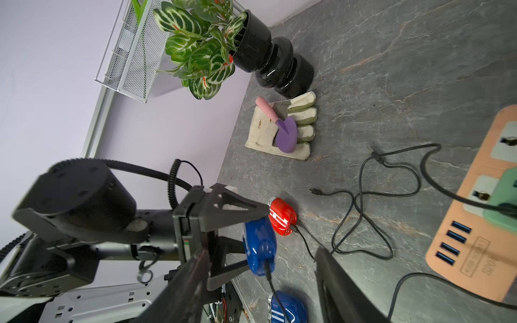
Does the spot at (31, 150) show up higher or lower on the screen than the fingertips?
higher
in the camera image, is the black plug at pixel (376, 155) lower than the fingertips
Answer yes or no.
no
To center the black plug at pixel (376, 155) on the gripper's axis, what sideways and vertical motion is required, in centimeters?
16.2 centimeters right and 2.5 centimeters down
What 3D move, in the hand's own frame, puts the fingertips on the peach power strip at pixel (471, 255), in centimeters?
18.6 centimeters right, 5.6 centimeters down and 4.6 centimeters forward
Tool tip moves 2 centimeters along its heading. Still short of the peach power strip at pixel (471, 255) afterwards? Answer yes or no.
yes
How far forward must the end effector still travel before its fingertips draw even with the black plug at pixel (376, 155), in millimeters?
169 millimeters
